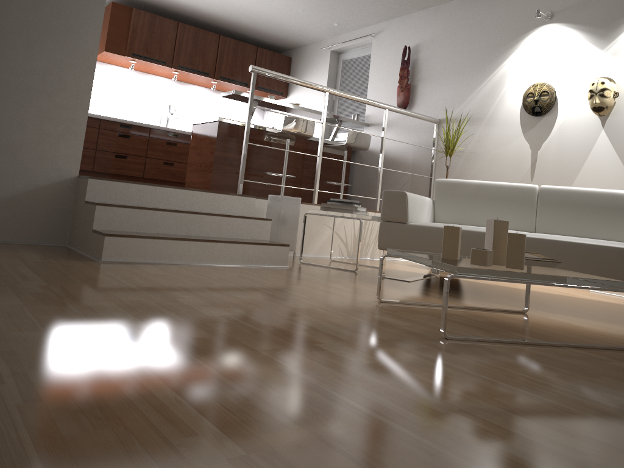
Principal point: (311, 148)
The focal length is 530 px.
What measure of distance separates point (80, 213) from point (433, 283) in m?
2.31

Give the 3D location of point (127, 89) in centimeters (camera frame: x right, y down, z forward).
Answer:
(-251, -81, 727)

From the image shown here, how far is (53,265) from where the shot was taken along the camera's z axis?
253 cm

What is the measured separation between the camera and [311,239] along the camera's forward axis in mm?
4593

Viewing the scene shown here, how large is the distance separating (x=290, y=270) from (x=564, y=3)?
3429mm

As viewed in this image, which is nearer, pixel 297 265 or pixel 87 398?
pixel 87 398

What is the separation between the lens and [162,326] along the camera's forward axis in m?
1.59

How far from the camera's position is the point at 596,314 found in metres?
2.87

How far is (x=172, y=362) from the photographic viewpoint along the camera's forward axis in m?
1.25

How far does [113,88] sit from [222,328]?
6.15m

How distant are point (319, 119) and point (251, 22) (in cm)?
179

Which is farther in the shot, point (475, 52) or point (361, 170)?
point (361, 170)

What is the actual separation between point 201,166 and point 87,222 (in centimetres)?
254

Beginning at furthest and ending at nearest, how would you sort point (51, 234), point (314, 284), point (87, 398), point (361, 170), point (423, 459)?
point (361, 170), point (51, 234), point (314, 284), point (87, 398), point (423, 459)

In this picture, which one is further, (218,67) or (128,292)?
(218,67)

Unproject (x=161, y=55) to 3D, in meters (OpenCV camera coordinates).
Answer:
(-1.95, -1.20, 6.91)

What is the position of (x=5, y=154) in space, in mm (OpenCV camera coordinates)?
(-1851, 35, 3225)

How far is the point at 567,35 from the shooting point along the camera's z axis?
4677 millimetres

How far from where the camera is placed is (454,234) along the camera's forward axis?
87.3 inches

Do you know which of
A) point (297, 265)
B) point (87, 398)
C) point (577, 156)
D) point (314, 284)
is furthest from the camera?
point (577, 156)

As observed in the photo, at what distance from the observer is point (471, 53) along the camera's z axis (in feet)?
17.9

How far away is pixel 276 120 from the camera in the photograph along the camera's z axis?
8251mm

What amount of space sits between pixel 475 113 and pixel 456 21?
3.53ft
